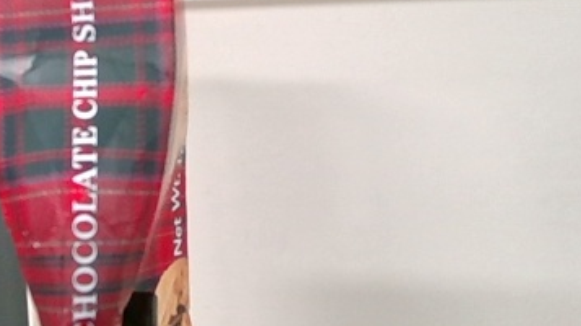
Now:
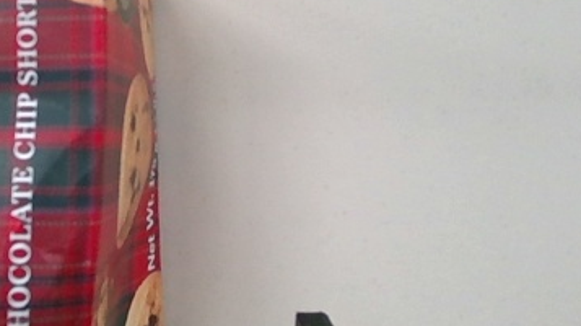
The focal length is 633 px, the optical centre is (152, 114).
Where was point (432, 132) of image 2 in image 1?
[313, 118]
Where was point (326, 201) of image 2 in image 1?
[254, 156]
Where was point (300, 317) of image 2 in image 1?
on the gripper
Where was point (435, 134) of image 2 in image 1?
[315, 119]
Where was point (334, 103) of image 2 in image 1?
[260, 102]
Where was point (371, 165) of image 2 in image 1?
[279, 136]
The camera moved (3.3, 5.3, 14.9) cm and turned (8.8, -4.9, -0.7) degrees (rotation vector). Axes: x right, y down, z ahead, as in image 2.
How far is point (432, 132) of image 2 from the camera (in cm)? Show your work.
In image 1: (313, 118)
Lens distortion: small
Without the rotation = (313, 118) rotated by (-8.8, 4.9, 0.7) degrees = (374, 220)
Disparity in y = 220 − 132 = 88 px
Pixels from centre = 220 − 114 = 106 px
Depth = (focal length × move down − pixels from centre × move ahead) / disparity = (633 × 5.3 − 106 × 14.9) / 88 = (3354.9 − 1579.4) / 88 = 1775.5 / 88 = 20.2 cm
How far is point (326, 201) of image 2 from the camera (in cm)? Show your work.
In image 1: (254, 156)
Lens distortion: small
Without the rotation = (254, 156) rotated by (-8.8, 4.9, 0.7) degrees = (312, 259)
Disparity in y = 259 − 201 = 58 px
Pixels from centre = 259 − 114 = 145 px
Depth = (focal length × move down − pixels from centre × move ahead) / disparity = (633 × 5.3 − 145 × 14.9) / 58 = (3354.9 − 2160.5) / 58 = 1194.4 / 58 = 20.6 cm
